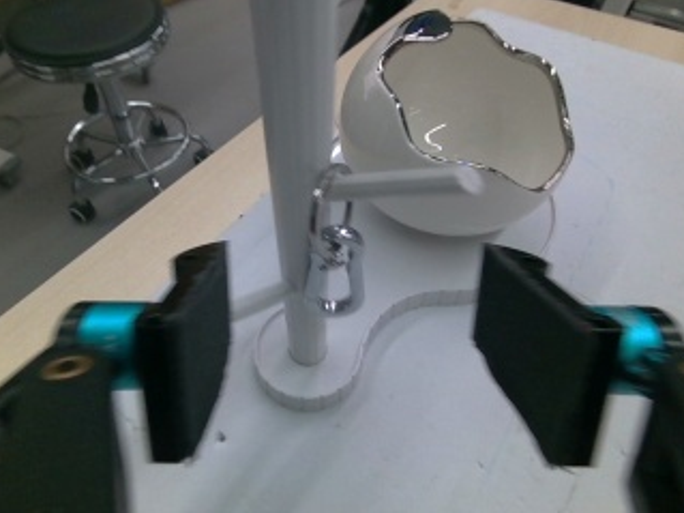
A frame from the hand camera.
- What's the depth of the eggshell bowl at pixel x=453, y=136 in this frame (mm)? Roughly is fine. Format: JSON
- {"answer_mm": 301}
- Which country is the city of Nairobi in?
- Nairobi is in Kenya.
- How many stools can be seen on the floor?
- There is one stool on the floor.
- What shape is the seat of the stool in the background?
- The stool's seat is round.
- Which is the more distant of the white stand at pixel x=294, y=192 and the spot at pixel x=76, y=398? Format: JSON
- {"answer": "white stand at pixel x=294, y=192"}
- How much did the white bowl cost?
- I can't tell from the photo how much the bowl cost.
